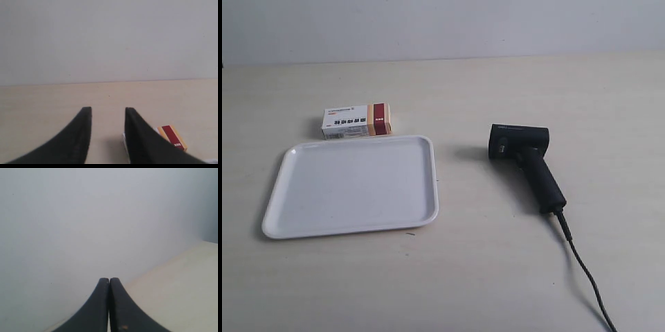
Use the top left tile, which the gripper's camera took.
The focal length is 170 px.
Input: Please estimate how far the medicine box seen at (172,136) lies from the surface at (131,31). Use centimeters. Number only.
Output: 28.1
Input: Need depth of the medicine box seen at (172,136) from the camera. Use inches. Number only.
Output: 14.5
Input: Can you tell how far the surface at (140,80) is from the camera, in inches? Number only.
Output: 23.2
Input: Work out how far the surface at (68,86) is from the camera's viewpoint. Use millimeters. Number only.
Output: 538
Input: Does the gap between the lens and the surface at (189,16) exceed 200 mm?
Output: Yes
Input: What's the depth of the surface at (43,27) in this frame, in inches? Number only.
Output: 16.6
